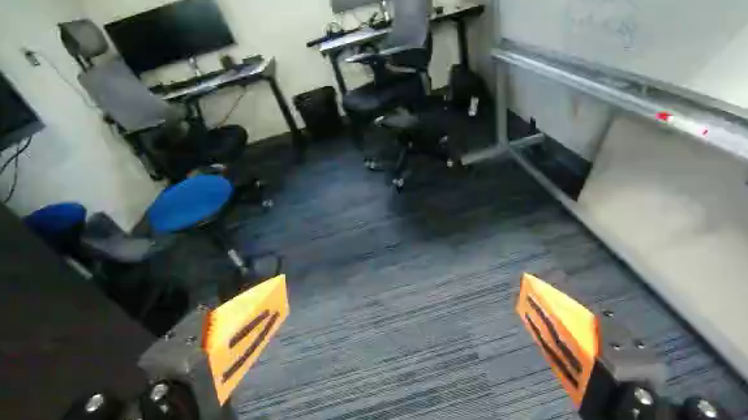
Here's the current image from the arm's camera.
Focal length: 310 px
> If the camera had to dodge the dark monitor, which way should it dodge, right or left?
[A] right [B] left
[A] right
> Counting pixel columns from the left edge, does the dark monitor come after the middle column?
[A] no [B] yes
[A] no
